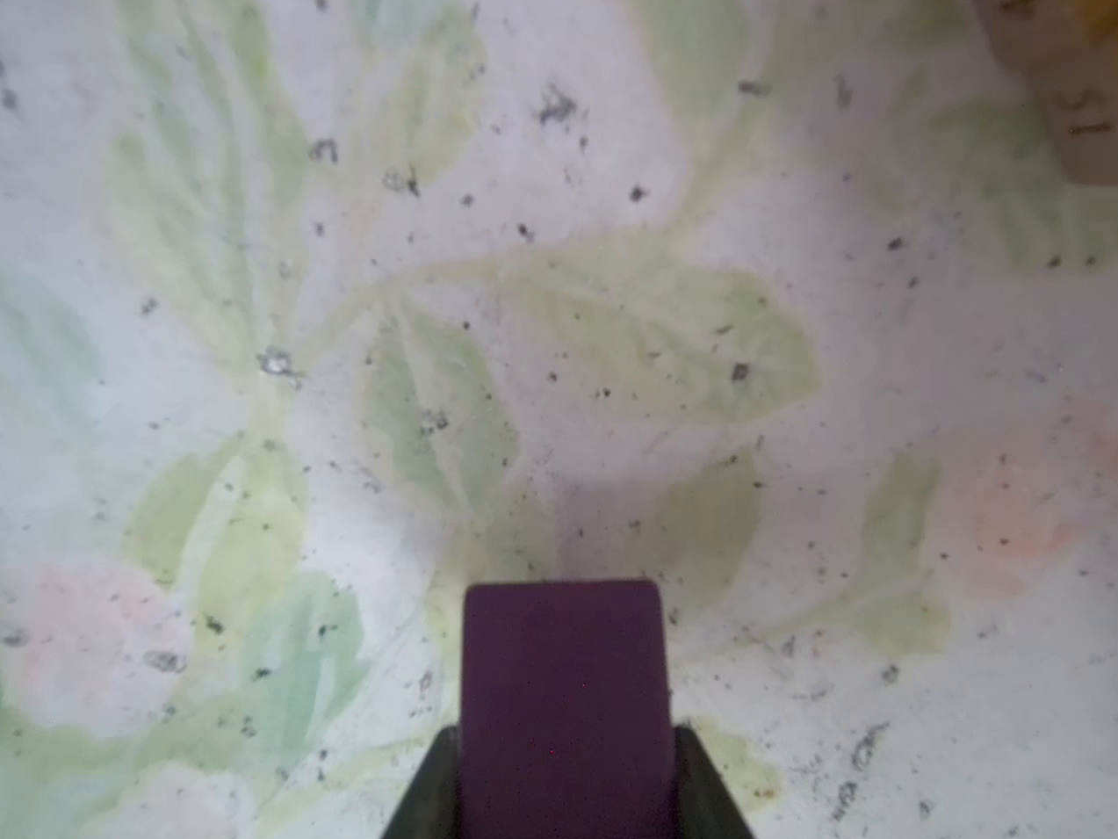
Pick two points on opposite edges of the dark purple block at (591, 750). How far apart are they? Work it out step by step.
Physical size ≈ 2.9 cm
Opposite edges: (461, 751), (673, 750)
Size in the image = √((673 − 461)² + (751 − 750)²) = 212 px
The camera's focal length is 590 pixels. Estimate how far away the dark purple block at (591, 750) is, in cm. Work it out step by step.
Depth = focal length × physical size / size in the image = 590 × 2.9 / 212 = 8.1 cm
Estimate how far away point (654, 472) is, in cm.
11.3
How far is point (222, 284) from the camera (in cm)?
9.1
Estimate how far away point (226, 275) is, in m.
0.091
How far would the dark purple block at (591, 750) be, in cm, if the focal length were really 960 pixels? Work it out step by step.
Depth = focal length × physical size / size in the image = 960 × 2.9 / 212 = 13.1 cm
